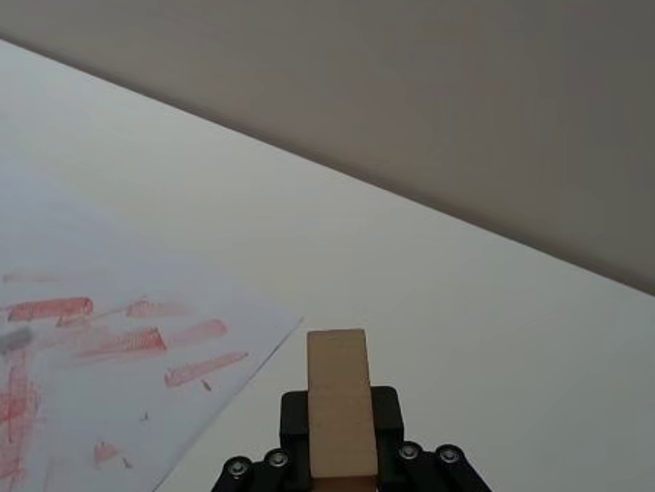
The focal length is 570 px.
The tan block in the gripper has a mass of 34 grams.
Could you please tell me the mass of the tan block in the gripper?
The tan block has a mass of 34 grams.
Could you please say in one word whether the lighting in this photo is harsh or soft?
Soft
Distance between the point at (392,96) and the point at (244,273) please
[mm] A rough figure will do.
I'd say 156 millimetres.
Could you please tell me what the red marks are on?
A sheet of white paper
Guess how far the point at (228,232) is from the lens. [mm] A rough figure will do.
I'd estimate 357 millimetres.
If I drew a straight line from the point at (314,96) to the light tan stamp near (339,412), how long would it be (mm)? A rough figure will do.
It comes to 302 millimetres.
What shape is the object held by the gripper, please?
A rectangular block
